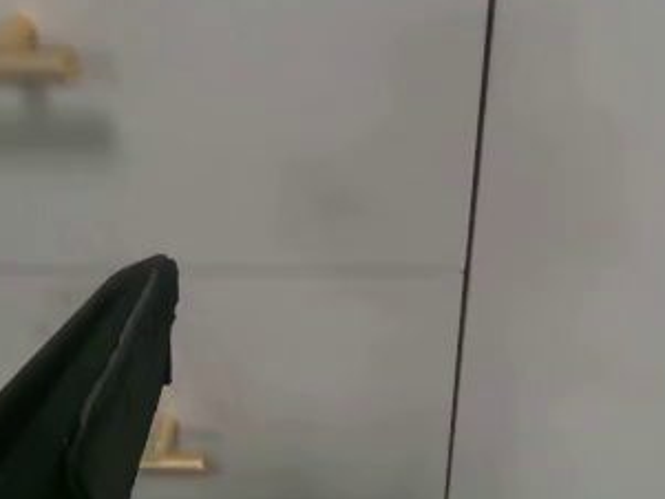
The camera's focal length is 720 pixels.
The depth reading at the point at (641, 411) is 15.7 in.
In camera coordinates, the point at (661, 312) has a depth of 13.6 in.
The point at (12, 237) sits 13.2 in from the camera.
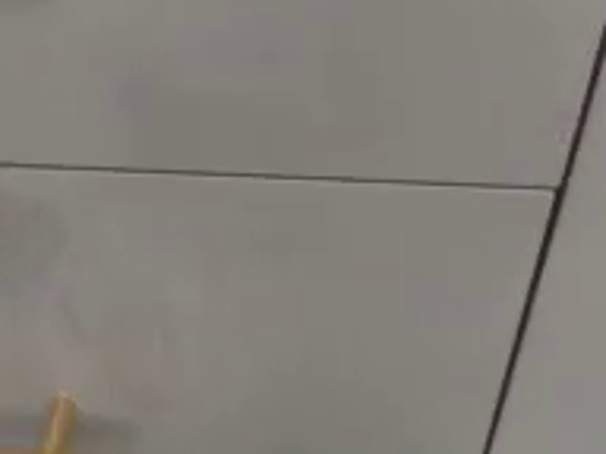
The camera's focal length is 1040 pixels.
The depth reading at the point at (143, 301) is 13.8 in.
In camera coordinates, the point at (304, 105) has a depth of 11.6 in.
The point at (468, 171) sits 12.3 in from the camera.
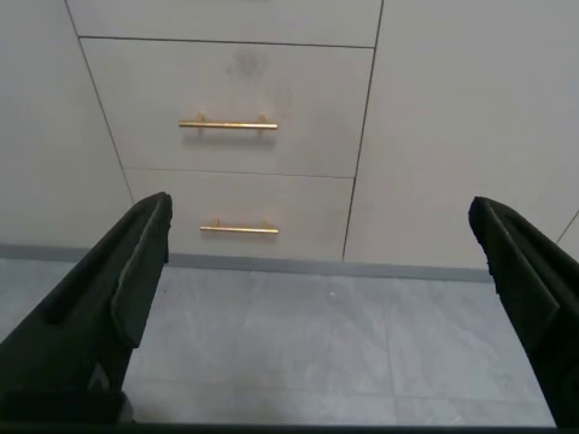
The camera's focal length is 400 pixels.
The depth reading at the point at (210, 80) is 22.6 in.
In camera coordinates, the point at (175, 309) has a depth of 36.3 in.
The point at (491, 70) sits 21.3 in from the camera.
